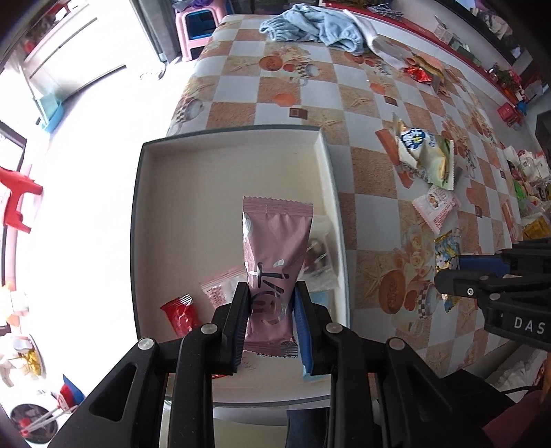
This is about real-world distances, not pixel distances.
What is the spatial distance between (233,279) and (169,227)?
0.09 meters

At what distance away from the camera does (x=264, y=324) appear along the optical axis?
4.60 inches

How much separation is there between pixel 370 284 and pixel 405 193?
129 mm

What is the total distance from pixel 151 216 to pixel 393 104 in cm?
39.8

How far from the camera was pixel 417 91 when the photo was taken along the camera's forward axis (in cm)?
27.1

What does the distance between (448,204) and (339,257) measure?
0.18 meters

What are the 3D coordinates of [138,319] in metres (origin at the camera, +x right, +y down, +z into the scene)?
(-0.132, 0.084, 0.170)

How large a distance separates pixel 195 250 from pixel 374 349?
7.57 inches

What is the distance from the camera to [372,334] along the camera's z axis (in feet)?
0.67

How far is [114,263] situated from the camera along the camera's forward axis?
74.3 cm

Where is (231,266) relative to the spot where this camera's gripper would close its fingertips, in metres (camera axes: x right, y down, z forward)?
(-0.040, -0.003, 0.081)

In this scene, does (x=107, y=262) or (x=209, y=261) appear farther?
(x=107, y=262)

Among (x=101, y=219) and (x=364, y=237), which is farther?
(x=101, y=219)

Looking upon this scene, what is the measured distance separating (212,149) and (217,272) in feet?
0.47

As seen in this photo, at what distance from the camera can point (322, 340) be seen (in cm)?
7.1

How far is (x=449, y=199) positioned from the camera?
0.683ft

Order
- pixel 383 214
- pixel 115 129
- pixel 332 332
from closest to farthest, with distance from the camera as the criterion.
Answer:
pixel 332 332
pixel 383 214
pixel 115 129

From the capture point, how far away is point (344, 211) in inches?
9.01

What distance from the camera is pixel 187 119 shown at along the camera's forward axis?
24.5 centimetres

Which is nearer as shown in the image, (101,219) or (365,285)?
(365,285)

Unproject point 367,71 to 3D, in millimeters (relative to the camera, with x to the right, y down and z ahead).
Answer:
(179, -303, 275)

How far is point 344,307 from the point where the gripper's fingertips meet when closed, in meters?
0.09

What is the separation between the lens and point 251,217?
0.11m

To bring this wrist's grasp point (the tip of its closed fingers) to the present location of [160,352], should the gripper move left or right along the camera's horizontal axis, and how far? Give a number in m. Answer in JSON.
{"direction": "left", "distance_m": 0.042}

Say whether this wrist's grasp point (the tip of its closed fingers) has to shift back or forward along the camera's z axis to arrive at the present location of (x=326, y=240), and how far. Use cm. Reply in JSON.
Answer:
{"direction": "forward", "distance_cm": 7.1}

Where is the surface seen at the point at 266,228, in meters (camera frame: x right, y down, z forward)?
(-0.002, -0.003, 0.109)

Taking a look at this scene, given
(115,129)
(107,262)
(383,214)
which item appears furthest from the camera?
(115,129)
